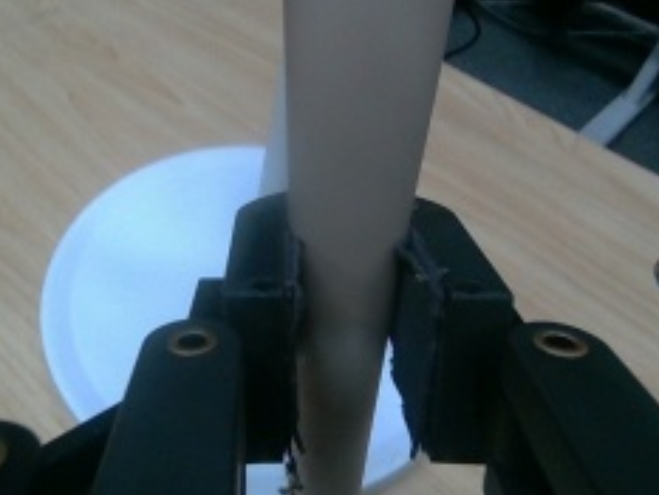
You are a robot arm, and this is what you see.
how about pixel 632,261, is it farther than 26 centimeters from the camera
Yes.
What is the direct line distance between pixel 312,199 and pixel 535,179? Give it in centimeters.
35.9 centimeters.
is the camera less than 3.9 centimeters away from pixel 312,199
No.
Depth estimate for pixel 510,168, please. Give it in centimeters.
41.7 centimeters.
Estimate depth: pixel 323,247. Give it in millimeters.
86 millimeters.
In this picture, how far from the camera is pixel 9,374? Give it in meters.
0.263 meters.
